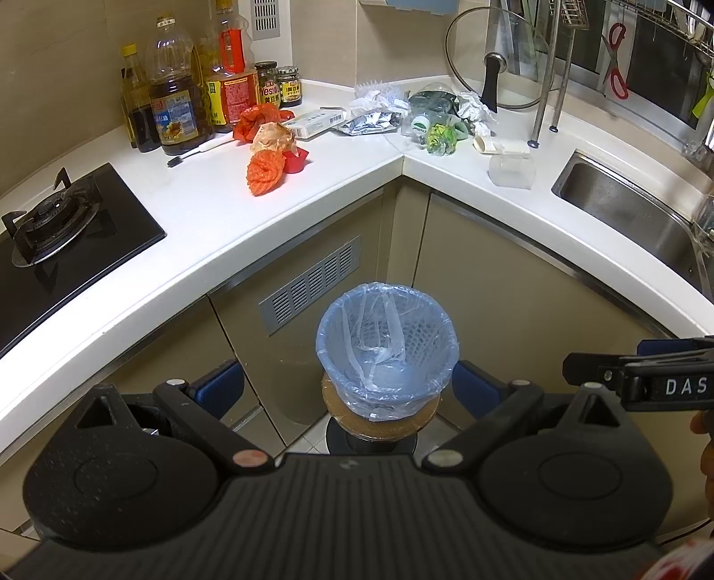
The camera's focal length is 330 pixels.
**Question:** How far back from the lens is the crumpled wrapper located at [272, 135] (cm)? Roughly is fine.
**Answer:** about 49 cm

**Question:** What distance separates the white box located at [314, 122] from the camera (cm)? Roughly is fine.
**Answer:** about 56 cm

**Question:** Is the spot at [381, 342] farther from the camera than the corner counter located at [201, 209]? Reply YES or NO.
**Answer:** YES

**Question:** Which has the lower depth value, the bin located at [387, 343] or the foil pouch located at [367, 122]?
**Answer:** the foil pouch

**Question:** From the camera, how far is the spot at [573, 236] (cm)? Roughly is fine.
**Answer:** about 38 cm

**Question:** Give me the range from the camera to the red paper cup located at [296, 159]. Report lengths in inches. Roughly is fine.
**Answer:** about 19 in

